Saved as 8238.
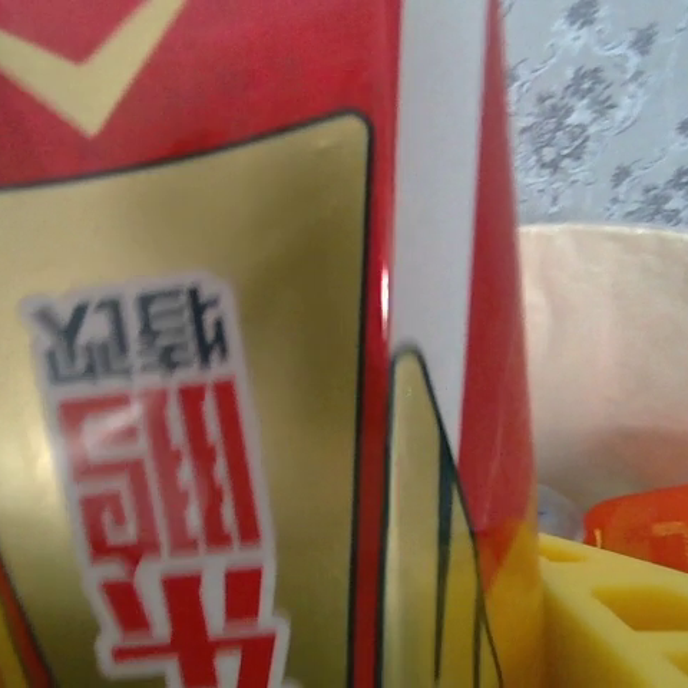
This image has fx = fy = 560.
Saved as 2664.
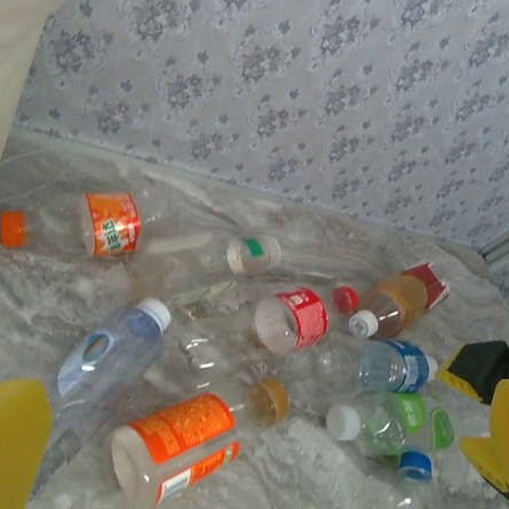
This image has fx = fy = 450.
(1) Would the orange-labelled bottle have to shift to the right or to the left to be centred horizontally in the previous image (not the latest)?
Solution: Left.
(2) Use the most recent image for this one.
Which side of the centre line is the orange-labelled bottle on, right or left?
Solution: Left.
